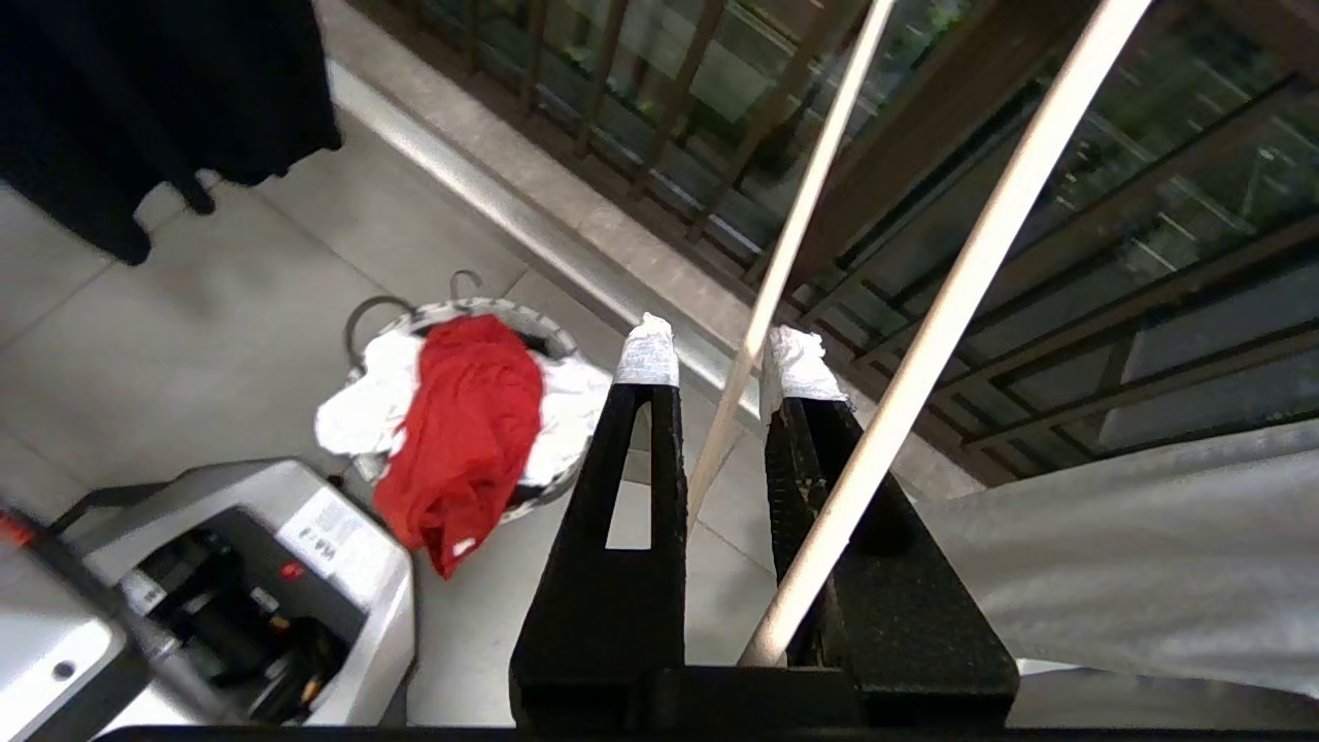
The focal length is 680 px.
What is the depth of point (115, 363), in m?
1.284
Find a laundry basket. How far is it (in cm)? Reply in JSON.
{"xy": [529, 323], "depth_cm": 116.0}
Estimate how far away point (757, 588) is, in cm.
148.4
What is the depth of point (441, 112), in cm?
129.9
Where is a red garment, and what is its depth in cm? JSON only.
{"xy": [474, 413], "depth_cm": 102.6}
